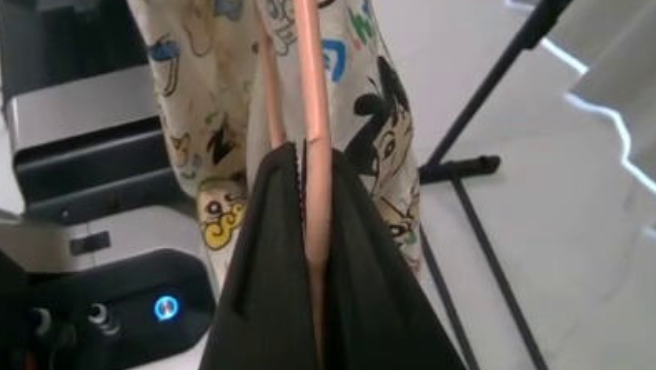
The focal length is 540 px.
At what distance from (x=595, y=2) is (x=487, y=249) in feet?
2.549

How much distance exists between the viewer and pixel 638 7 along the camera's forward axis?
1.455 m

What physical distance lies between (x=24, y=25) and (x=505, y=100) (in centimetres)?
135.8

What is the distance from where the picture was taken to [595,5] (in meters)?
1.561

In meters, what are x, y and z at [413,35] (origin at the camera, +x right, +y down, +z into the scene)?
(0.242, -0.433, 1.611)

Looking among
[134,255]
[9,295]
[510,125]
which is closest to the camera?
[9,295]

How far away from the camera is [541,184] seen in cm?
144.2

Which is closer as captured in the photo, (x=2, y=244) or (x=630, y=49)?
(x=2, y=244)

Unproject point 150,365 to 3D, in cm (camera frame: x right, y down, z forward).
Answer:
(-10.8, 11.0, 32.1)

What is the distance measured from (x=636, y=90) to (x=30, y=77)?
1519 mm

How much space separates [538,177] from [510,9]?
590 mm

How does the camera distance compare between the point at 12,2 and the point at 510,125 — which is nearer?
the point at 12,2

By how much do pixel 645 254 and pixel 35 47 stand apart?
1423 millimetres

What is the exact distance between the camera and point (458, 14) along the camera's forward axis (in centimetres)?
168.9

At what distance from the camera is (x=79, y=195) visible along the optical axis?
378 mm

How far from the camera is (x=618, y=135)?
61.97 inches

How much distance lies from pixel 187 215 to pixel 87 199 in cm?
7.9

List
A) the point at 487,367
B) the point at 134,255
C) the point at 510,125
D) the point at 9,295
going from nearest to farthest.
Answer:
1. the point at 9,295
2. the point at 134,255
3. the point at 487,367
4. the point at 510,125

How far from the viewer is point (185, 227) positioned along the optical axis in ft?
1.183

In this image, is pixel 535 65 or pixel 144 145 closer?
pixel 144 145

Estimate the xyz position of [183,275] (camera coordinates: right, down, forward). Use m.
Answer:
(-0.097, 0.061, 0.357)

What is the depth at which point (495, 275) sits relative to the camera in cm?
128.1

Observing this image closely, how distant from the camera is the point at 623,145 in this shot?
1561 millimetres
